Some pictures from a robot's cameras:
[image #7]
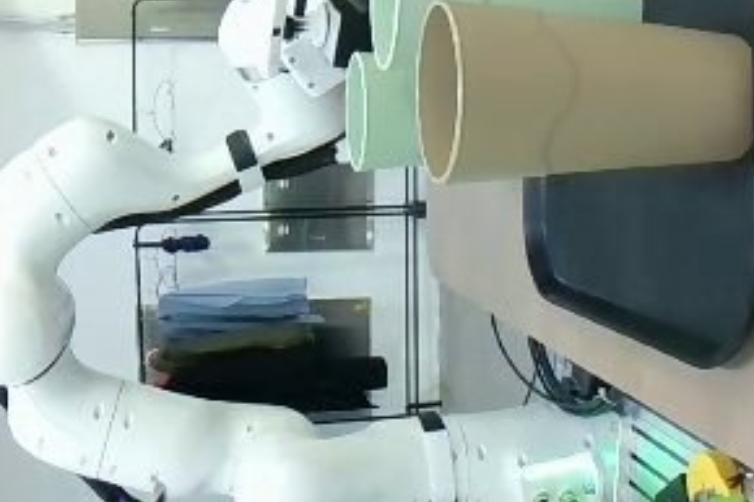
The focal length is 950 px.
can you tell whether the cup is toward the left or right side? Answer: right
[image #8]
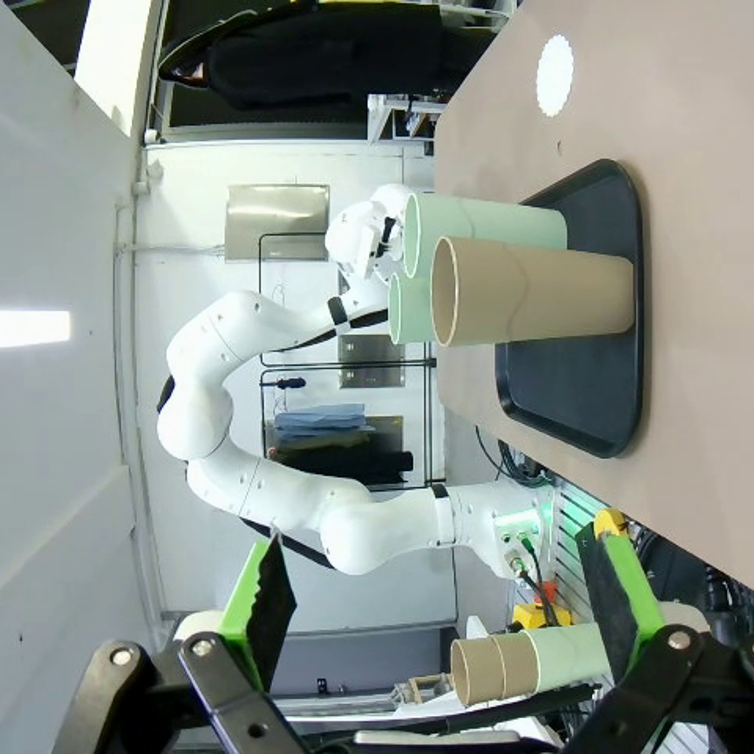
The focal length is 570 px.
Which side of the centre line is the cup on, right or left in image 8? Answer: right
